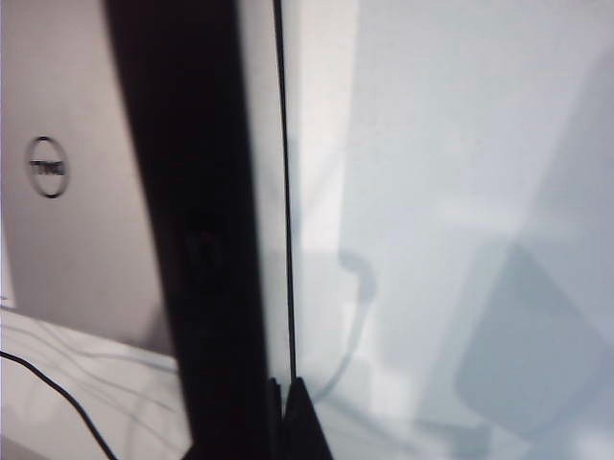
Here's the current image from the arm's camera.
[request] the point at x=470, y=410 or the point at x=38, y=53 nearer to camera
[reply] The point at x=470, y=410
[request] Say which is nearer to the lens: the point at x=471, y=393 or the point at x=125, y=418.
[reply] The point at x=471, y=393
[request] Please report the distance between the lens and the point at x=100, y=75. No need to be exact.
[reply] 25 centimeters
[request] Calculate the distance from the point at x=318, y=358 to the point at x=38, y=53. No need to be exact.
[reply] 26 centimeters
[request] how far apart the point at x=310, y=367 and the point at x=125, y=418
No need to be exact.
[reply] 17 centimeters
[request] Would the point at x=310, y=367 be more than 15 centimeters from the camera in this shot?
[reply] Yes
